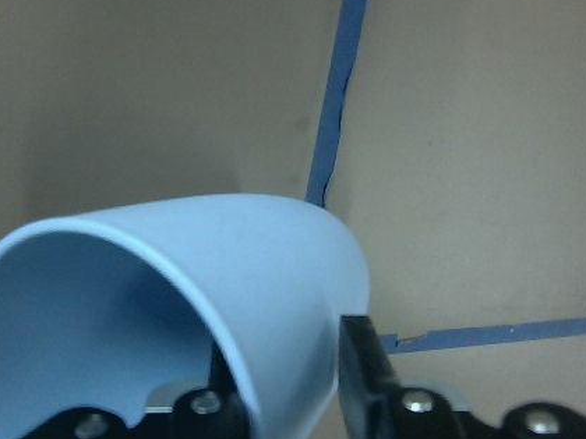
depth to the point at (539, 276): 32.0 cm.
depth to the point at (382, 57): 23.8 cm.
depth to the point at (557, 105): 28.7 cm.
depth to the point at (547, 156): 29.5 cm.
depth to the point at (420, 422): 11.0 cm.
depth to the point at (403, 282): 28.0 cm.
